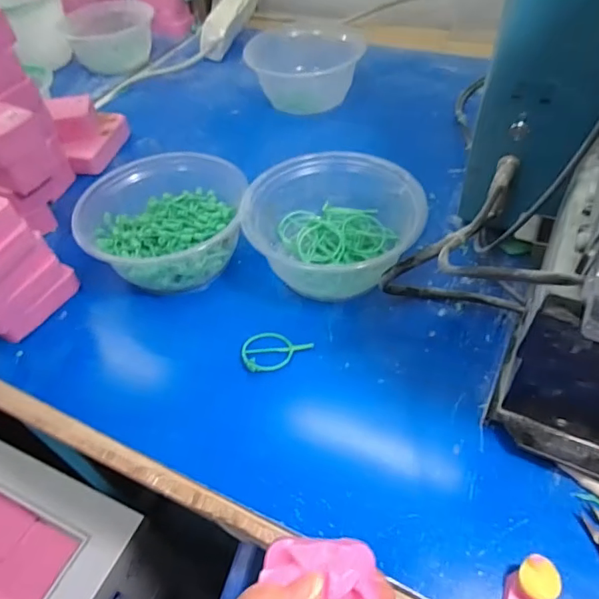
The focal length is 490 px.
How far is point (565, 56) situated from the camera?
0.29m

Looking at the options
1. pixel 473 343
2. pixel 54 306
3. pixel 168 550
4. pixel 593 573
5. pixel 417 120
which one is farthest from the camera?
pixel 417 120

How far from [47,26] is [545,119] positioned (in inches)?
26.51

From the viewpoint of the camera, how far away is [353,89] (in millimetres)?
614

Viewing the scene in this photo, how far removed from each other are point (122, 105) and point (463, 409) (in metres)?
0.55

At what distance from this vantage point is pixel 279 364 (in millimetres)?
343

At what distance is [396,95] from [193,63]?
27.5cm

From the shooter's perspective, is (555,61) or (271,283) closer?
(555,61)

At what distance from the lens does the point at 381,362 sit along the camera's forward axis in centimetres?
34.3

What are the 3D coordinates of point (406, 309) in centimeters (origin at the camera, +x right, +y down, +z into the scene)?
(8.1, 0.8, 37.1)

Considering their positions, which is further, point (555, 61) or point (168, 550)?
point (168, 550)

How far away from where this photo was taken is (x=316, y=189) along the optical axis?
419 millimetres

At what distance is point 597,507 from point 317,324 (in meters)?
0.20

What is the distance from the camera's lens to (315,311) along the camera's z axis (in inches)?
14.95

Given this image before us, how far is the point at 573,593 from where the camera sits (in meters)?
0.25

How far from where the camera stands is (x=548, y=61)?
0.30 metres

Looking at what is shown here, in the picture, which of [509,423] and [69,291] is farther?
[69,291]

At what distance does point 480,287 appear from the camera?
383mm

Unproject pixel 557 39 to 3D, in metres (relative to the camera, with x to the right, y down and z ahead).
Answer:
(0.152, -0.152, 0.289)

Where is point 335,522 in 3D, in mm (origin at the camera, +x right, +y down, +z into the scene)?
(21, 126, 276)

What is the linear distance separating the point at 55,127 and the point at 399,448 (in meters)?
0.44

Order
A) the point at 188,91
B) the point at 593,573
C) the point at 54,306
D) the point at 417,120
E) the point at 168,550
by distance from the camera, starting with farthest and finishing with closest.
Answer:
the point at 188,91 → the point at 417,120 → the point at 168,550 → the point at 54,306 → the point at 593,573

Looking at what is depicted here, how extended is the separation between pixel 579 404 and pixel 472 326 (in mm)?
105
